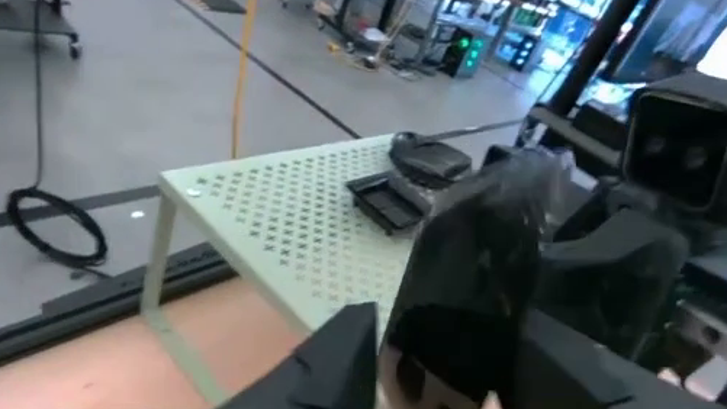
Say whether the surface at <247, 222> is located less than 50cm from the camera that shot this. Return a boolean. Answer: true
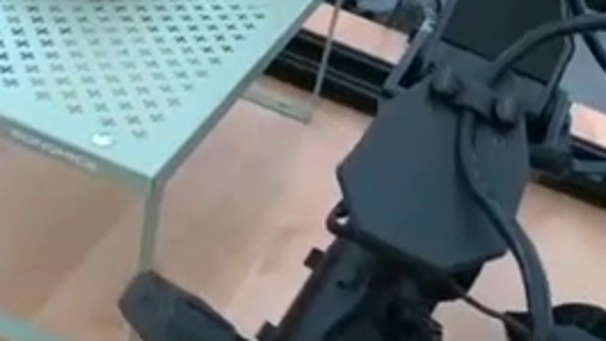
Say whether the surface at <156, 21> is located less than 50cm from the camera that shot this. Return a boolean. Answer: true
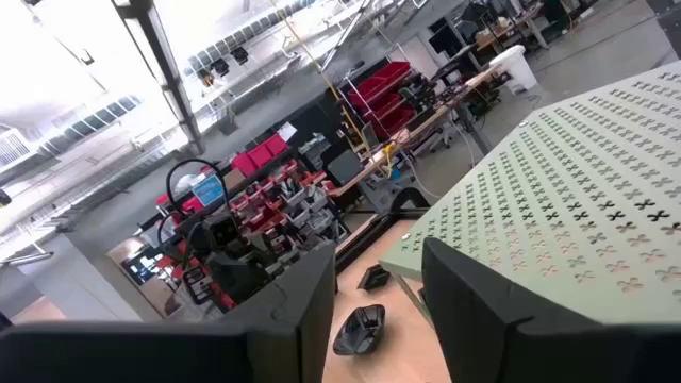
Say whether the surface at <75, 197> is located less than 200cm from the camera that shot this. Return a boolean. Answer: false
